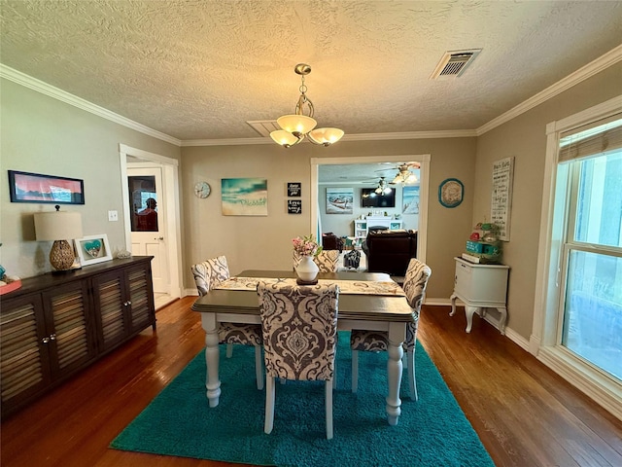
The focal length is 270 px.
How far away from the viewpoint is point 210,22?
1488mm

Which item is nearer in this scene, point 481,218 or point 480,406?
point 480,406

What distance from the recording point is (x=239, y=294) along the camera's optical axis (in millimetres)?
1998

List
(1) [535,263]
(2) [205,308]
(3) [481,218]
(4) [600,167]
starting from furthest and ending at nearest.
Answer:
(3) [481,218]
(1) [535,263]
(4) [600,167]
(2) [205,308]

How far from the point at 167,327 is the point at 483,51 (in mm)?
3883

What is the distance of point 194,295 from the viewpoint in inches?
168

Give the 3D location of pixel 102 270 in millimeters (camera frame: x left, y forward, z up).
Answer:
(1842, 2352, -331)

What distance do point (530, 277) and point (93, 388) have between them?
392 cm

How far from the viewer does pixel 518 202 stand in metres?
2.76

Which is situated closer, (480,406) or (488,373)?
(480,406)

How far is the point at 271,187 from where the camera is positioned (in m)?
3.97

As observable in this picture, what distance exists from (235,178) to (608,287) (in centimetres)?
411

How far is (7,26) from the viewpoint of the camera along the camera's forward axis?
4.97 ft

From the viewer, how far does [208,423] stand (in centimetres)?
171

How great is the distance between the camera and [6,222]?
2.00 m

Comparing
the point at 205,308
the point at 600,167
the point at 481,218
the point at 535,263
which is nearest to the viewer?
the point at 205,308

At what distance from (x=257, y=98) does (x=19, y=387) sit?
279 centimetres

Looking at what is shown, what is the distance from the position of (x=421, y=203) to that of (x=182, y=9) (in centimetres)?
333

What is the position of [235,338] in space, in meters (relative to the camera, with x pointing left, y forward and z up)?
(0.55, 1.94, -0.76)

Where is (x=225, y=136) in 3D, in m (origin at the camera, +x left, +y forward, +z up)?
(1.22, 3.82, 1.39)

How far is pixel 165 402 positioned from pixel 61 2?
96.2 inches

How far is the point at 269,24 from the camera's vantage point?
4.91 feet

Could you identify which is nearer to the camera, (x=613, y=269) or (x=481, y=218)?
(x=613, y=269)
